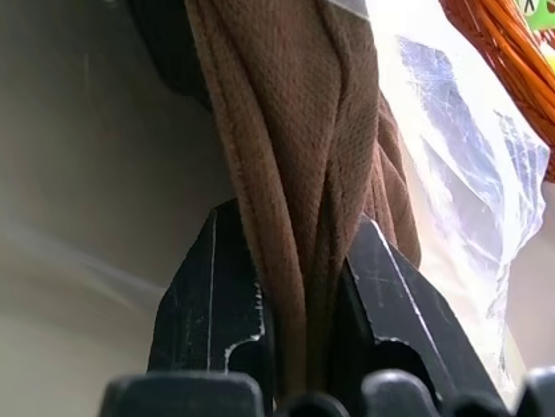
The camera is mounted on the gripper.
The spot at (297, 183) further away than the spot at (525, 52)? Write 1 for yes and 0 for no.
0
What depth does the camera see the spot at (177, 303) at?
6.6 centimeters
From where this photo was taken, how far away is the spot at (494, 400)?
6.3 centimeters
